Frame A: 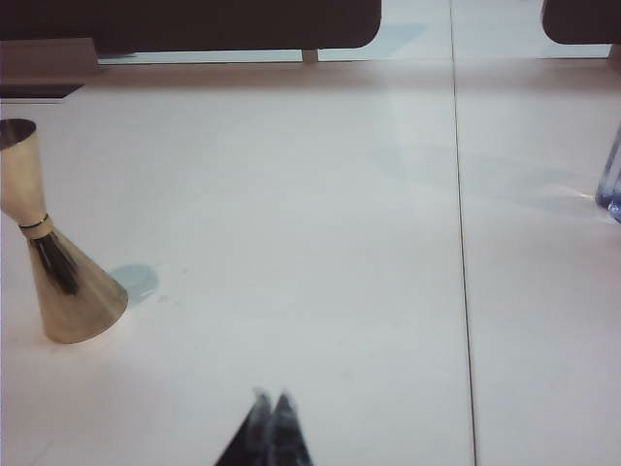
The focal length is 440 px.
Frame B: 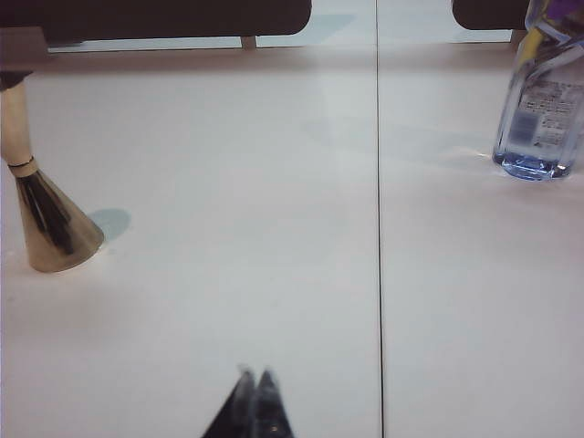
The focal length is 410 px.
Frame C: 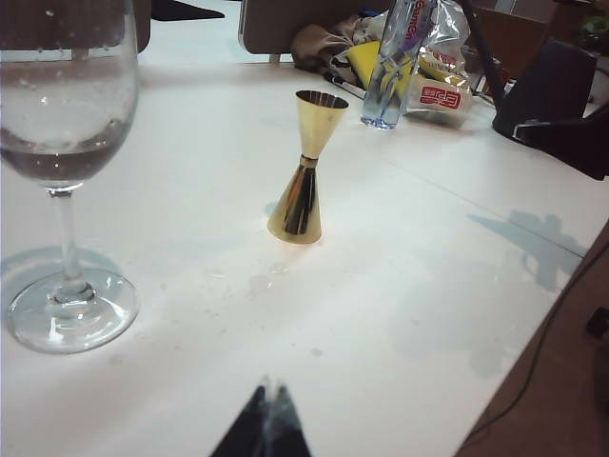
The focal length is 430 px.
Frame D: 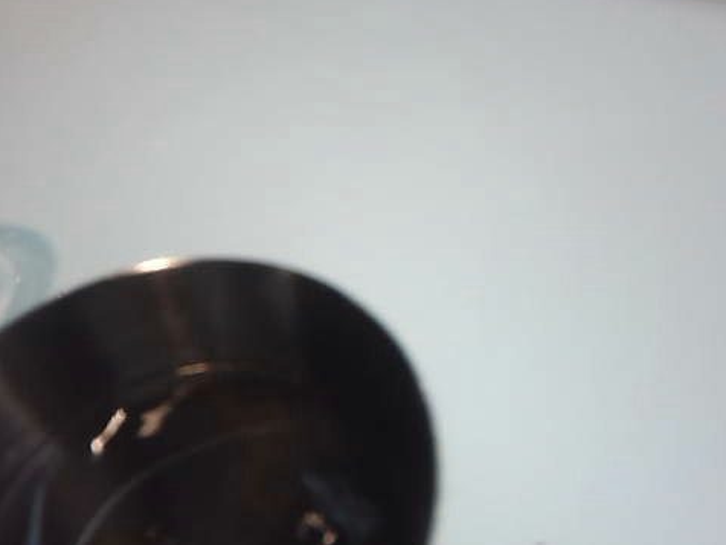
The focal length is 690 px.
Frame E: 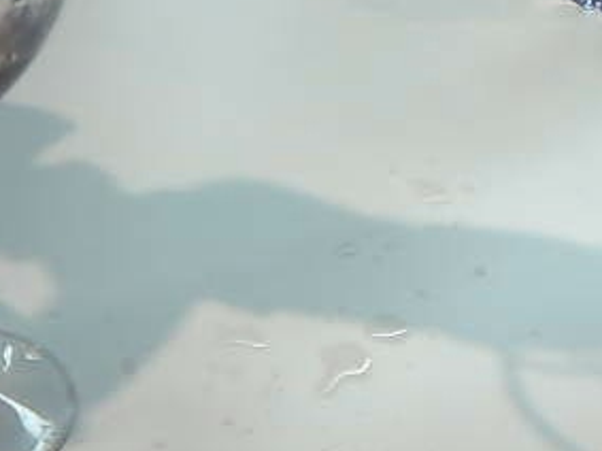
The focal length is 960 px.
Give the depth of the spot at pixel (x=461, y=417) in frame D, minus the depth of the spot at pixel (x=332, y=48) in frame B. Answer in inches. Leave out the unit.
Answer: -18.0
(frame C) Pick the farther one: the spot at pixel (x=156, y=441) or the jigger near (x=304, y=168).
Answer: jigger near (x=304, y=168)
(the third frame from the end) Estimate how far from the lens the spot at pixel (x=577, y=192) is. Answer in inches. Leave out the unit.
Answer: 24.8
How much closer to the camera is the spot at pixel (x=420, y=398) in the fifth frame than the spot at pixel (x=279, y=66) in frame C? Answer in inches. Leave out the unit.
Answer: 23.3
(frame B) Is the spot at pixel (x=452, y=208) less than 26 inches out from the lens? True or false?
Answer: True.
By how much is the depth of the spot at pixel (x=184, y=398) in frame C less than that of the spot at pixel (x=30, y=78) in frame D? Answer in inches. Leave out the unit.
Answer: 5.3
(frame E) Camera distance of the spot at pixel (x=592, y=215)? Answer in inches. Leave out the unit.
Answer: 17.1
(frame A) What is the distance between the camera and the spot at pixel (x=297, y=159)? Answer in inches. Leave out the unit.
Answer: 17.0
